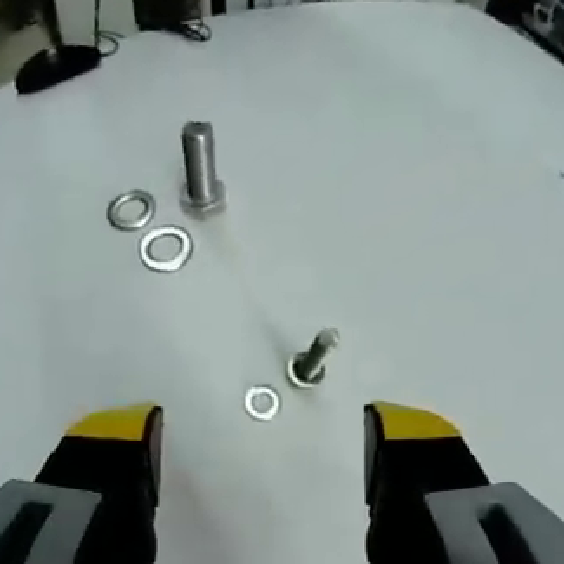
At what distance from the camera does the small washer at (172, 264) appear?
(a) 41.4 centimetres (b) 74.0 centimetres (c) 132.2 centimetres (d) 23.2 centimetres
d
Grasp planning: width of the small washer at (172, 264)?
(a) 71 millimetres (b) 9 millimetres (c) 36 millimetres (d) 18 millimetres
c
